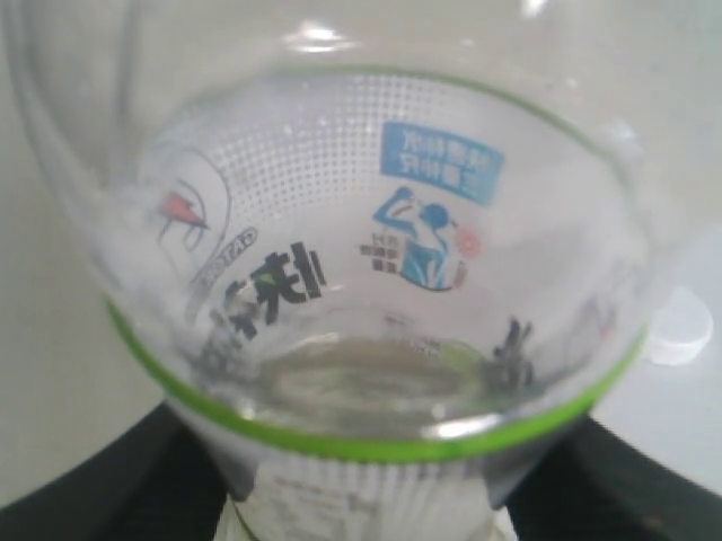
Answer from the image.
The distance between the lens and the spot at (671,508) is 6.6cm.
The spot at (135,461) sits 7.9cm from the camera.
The vector from the spot at (102,330) to the spot at (88,163) has a length of 12.6cm.
As the crow flies, the spot at (671,508) to the spot at (164,476) is 6.6cm.
Along the camera's viewing axis, the spot at (102,330) is 21.9cm out.
Taking the spot at (62,444) as the reference, the spot at (88,163) is farther away by 11.9cm.
